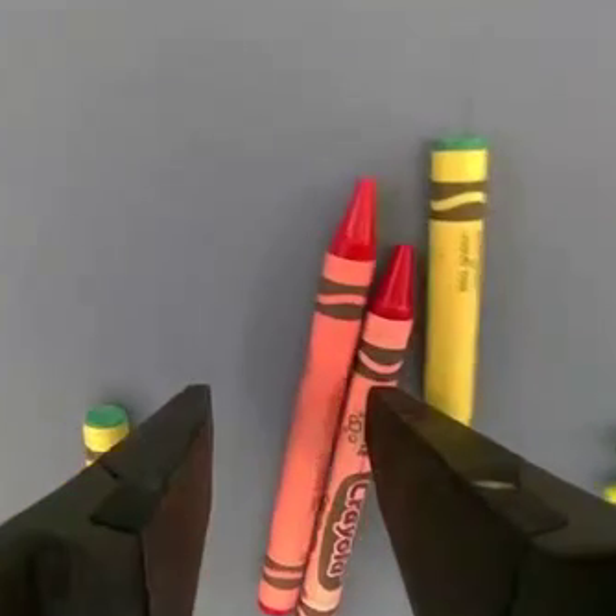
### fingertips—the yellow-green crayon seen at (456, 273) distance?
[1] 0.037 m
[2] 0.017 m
[1]

